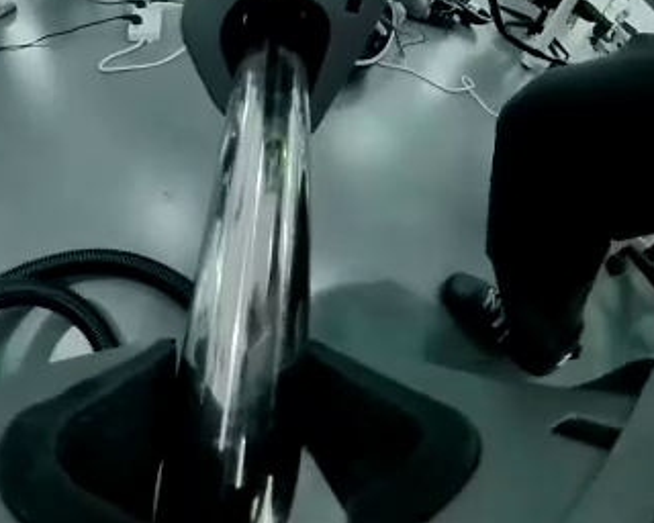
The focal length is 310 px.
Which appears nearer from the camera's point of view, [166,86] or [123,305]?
[123,305]

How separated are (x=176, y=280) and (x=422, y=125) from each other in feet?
2.447

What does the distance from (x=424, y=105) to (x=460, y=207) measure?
36.5 cm

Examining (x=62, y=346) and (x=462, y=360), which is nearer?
(x=62, y=346)

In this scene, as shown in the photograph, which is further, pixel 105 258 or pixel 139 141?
pixel 139 141

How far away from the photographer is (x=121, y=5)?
0.656 meters

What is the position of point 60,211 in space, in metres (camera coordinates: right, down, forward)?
(-0.448, -0.068, 0.394)

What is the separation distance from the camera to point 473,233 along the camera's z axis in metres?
0.704

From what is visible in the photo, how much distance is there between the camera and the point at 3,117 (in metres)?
0.389

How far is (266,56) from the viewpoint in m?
0.137

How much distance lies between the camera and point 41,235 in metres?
0.368

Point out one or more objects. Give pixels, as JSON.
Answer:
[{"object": "wand", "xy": [252, 225]}]

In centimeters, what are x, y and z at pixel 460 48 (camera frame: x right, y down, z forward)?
(67.3, -91.9, 122.1)

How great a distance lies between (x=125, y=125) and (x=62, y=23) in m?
0.614

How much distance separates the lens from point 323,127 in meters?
0.683

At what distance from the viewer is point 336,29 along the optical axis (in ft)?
0.456

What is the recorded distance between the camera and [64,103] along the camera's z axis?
46.2 centimetres

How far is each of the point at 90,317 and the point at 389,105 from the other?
85.3 cm
